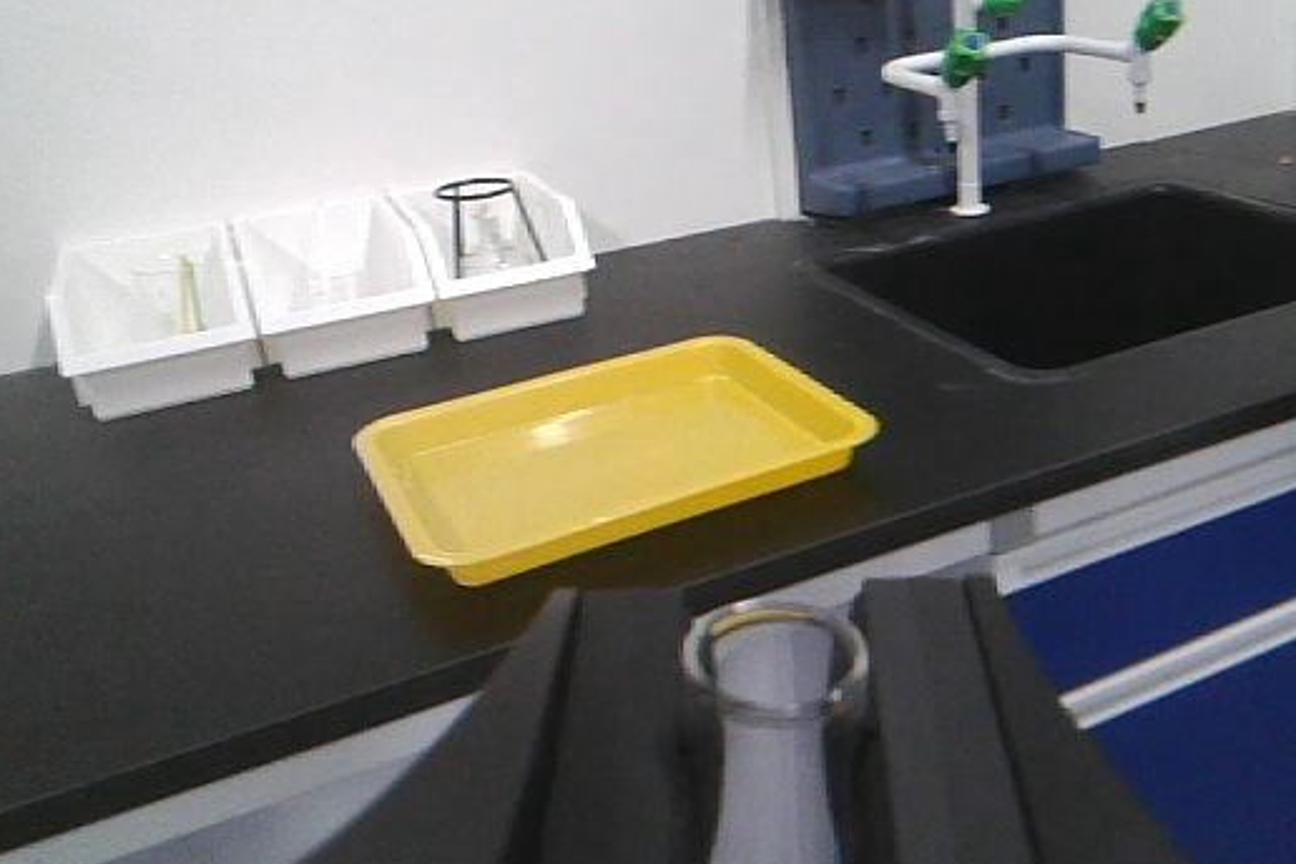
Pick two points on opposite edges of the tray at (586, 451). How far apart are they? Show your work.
Physical size ≈ 32.6 cm
Edges: (392, 514), (810, 379)
Size in the image = √((810 − 392)² + (514 − 379)²) = 439 px
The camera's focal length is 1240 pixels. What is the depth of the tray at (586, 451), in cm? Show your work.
Distance = focal length × physical size / size in the image = 1240 × 32.6 / 439 = 92.1 cm
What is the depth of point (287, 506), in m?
0.902
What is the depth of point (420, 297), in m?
1.157
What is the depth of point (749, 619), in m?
0.115
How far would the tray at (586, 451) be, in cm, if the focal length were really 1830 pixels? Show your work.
Distance = focal length × physical size / size in the image = 1830 × 32.6 / 439 = 135.9 cm
